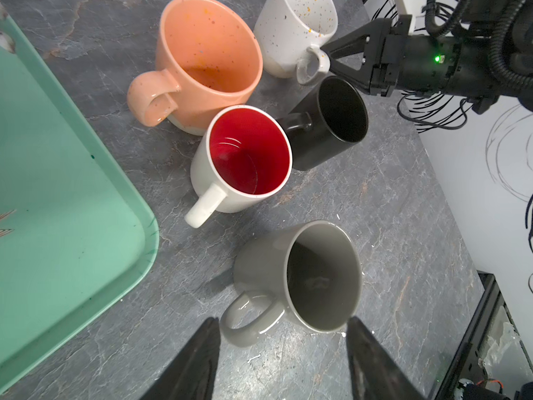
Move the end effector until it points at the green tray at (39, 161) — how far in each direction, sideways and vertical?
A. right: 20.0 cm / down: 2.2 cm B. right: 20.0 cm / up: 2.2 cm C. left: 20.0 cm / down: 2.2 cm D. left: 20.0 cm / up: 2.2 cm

D

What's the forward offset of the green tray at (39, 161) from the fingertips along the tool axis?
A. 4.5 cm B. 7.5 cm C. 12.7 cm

C

